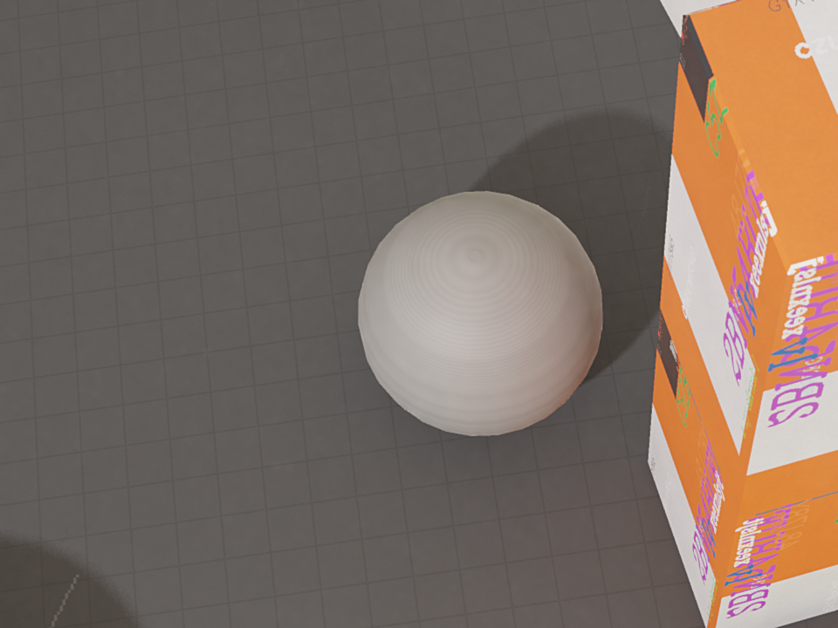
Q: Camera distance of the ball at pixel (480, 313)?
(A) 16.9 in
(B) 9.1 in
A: A
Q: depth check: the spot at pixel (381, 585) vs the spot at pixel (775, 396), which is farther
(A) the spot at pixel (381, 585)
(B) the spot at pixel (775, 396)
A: A
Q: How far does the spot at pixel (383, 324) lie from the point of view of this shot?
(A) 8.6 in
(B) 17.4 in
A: B
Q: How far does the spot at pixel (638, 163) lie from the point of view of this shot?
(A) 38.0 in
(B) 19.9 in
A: B
